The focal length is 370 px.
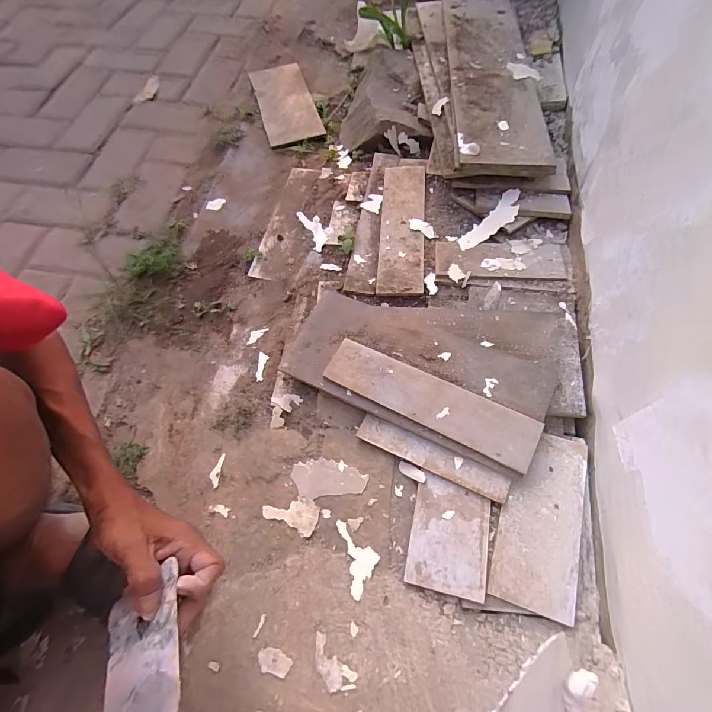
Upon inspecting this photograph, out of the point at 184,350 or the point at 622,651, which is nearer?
the point at 622,651

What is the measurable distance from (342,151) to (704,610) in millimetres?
901

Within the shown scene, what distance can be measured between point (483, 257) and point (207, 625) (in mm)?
617

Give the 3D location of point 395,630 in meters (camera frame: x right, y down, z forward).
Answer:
(0.042, 0.293, 0.397)

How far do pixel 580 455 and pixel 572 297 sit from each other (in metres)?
0.239

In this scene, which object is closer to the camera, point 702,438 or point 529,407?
point 702,438

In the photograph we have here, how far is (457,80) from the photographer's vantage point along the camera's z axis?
69.7 centimetres

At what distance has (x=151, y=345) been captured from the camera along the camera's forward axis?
0.628 m

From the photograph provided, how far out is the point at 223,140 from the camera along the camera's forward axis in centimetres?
86.2

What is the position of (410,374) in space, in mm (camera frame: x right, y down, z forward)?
(74, 24, 502)

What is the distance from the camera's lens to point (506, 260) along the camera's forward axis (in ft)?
1.943

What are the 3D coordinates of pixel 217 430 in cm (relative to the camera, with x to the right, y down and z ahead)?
(-20.6, 11.0, 55.2)

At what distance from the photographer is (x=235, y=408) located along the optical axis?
56.6 cm

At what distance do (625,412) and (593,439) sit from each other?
0.072m

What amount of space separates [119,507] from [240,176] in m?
0.729

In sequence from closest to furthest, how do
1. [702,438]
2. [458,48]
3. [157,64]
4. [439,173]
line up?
[702,438], [439,173], [458,48], [157,64]

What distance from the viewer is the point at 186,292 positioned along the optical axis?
0.679 meters

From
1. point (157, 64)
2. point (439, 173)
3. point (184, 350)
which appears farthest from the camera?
point (157, 64)

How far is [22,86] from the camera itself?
3.348 ft

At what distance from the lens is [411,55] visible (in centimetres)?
86.9

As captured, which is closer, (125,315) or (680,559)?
(680,559)

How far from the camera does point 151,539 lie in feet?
1.052

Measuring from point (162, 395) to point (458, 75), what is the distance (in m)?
0.778
